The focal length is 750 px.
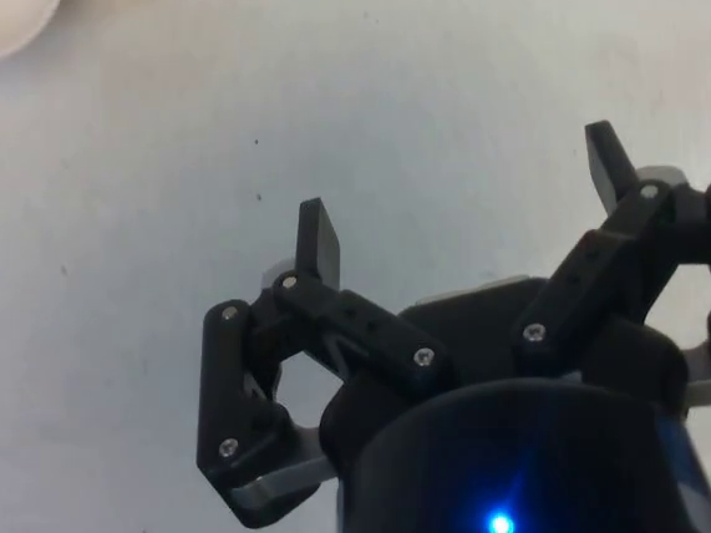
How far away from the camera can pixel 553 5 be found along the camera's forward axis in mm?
373

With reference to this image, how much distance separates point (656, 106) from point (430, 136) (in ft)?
0.392

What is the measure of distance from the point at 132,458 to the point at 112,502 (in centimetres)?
5.2

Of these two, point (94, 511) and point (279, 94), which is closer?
point (279, 94)

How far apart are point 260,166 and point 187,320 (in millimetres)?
121

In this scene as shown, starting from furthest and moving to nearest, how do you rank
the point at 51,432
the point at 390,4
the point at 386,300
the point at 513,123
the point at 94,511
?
the point at 94,511 > the point at 51,432 > the point at 386,300 > the point at 513,123 > the point at 390,4

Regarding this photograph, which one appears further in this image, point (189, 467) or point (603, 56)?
point (189, 467)

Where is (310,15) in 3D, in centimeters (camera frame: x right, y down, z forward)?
(-2.2, -12.2, 37.4)

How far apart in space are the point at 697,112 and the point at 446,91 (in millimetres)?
135

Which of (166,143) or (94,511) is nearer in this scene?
(166,143)

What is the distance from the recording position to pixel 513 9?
374mm

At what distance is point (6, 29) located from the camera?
34.2 cm

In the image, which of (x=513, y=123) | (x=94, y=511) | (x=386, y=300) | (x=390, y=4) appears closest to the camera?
(x=390, y=4)

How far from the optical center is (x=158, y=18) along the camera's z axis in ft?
1.227

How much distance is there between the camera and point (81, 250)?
0.448m

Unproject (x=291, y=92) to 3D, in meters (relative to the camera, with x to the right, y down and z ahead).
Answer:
(-0.033, -0.090, 0.396)

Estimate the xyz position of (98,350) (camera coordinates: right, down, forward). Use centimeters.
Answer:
(-16.5, 5.4, 49.1)

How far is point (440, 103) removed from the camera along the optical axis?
0.400 meters

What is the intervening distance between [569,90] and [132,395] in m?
0.338

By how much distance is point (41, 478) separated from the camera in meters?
0.558

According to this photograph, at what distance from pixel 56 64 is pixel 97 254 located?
0.375 ft

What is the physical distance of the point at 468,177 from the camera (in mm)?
425

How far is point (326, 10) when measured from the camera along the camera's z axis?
1.223 ft
